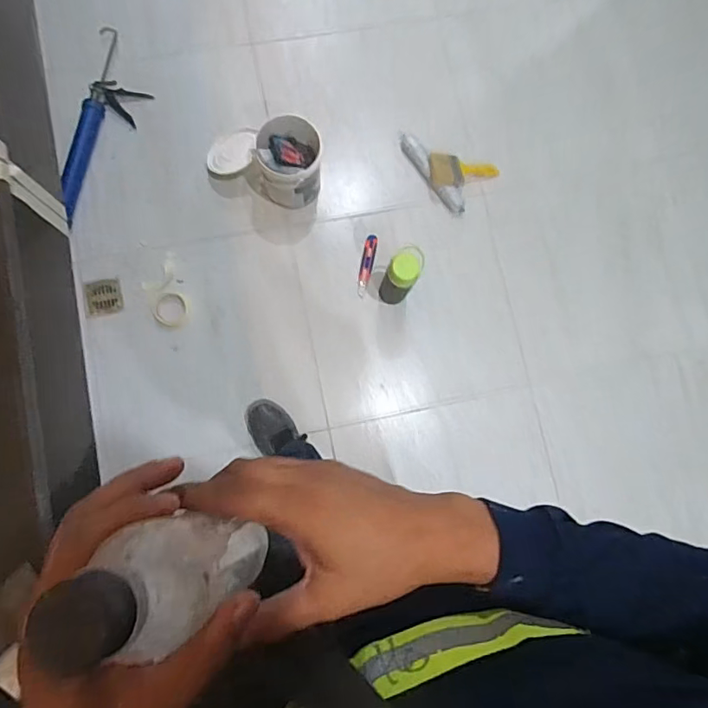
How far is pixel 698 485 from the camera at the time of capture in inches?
57.25

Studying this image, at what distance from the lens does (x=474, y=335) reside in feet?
4.756

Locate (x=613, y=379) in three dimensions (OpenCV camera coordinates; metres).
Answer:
(0.788, 0.078, 1.492)

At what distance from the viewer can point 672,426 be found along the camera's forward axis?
1.500m

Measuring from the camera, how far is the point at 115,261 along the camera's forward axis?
142.7 centimetres

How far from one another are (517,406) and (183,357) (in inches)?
38.10

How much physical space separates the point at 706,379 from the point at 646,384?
21.2cm

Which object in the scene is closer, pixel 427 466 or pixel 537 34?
pixel 427 466

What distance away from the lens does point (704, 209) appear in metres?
1.600

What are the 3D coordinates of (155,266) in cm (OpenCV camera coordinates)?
(-58.0, -25.7, 143.4)

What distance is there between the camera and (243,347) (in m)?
1.404

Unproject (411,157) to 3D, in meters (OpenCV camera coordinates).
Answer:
(0.176, -0.602, 1.500)

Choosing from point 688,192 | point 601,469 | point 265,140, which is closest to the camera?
point 265,140

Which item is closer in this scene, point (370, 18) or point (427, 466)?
point (427, 466)

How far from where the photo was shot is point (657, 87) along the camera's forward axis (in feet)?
5.041

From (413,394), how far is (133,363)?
0.793 metres

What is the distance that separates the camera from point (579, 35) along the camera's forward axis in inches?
60.73

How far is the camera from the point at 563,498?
1.385 metres

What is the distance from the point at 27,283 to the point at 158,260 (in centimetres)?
84.6

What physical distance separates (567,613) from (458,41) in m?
1.702

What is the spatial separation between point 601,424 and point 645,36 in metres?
1.209

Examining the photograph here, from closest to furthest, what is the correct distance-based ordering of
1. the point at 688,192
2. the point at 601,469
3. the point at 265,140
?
the point at 265,140
the point at 601,469
the point at 688,192

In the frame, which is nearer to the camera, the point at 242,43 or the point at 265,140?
the point at 265,140
